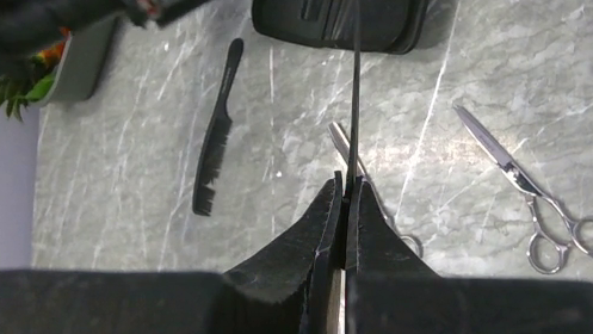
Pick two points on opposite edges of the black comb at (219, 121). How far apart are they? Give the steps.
Real size ≈ 20.5 cm
Opposite edges: (198, 214), (239, 39)
Apparent size = √((239 − 198)² + (214 − 39)²) = 180 px
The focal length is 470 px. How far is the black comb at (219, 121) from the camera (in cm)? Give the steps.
Depth = focal length × real size ÷ apparent size = 470 × 20.5 ÷ 180 = 53.5 cm
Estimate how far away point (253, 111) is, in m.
0.509
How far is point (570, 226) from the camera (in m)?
0.331
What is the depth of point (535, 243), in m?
0.345
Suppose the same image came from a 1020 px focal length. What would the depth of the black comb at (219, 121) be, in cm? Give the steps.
Depth = focal length × real size ÷ apparent size = 1020 × 20.5 ÷ 180 = 116.2 cm
